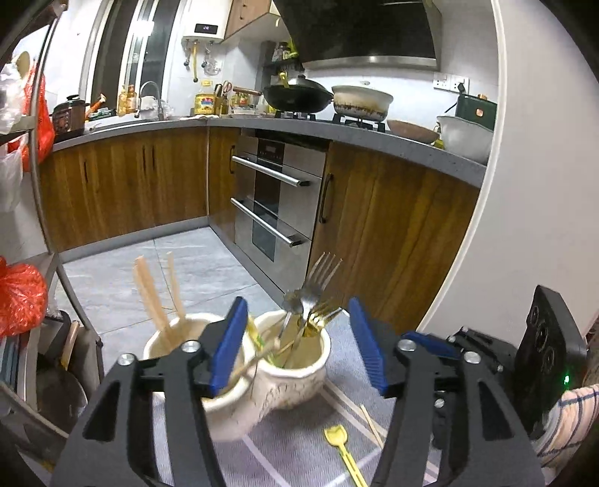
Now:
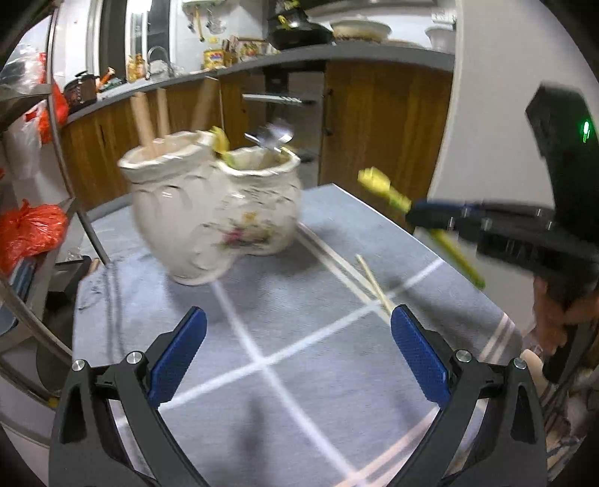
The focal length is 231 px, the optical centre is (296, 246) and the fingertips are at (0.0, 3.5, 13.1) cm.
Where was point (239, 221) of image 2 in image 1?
[275, 405]
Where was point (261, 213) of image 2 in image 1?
[295, 397]
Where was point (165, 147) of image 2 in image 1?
[183, 330]
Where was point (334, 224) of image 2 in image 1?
[346, 367]
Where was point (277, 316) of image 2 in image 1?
[309, 466]
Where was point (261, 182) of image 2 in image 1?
[299, 379]
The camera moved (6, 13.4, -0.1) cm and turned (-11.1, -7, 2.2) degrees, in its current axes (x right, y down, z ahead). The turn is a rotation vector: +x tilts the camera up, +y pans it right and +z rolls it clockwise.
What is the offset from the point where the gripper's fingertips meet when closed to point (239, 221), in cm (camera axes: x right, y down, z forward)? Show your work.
Match in image 1: (275, 405)
Lens distortion: too large to triangulate
Depth by eye ≈ 20.2 cm
Right of the camera = (x - centre x) × depth / focal length = (239 - 296) × 20.2 / 231 = -5.0 cm
Down from the camera = (y - centre y) × depth / focal length = (221 - 246) × 20.2 / 231 = -2.2 cm
From the fingertips = (right, down, depth) - fingertips = (-5.0, -2.2, 20.2) - (0.0, 3.5, 13.1) = (-5.0, -5.7, 7.1) cm
Between the fingers? no
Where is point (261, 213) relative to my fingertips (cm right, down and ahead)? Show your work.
Match in image 1: (295, 397)
Lens distortion: too large to triangulate
Depth by eye ≈ 20.8 cm
Right of the camera = (x - centre x) × depth / focal length = (261 - 296) × 20.8 / 231 = -3.2 cm
Down from the camera = (y - centre y) × depth / focal length = (213 - 246) × 20.8 / 231 = -3.0 cm
From the fingertips = (right, down, depth) - fingertips = (-3.2, -3.0, 20.8) - (0.0, 3.5, 13.1) = (-3.2, -6.5, 7.7) cm
Between the fingers? no
